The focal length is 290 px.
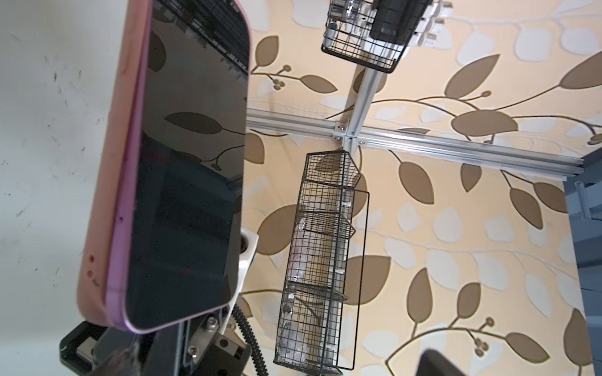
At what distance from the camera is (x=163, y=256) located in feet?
0.33

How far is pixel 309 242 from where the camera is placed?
62.1 centimetres

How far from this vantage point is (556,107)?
2.004 feet

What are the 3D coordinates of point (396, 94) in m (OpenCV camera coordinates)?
(0.198, -0.182, 0.636)

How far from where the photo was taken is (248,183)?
2.341ft

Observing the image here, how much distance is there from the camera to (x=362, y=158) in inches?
29.25

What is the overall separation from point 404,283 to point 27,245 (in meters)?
0.65

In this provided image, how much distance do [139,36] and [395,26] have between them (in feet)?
0.91

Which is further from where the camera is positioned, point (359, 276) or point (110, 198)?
point (359, 276)

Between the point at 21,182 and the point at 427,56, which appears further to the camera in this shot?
the point at 427,56

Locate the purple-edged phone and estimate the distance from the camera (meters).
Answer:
[188,169], 0.116 meters

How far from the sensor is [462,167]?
75.2cm

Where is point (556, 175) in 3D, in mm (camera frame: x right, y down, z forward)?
(612, -26, 753)

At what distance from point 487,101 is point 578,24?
6.71 inches

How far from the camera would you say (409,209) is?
2.300 ft

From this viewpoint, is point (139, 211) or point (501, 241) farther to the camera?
point (501, 241)

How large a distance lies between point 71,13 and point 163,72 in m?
0.36

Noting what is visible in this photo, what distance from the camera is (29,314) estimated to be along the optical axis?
1.060ft
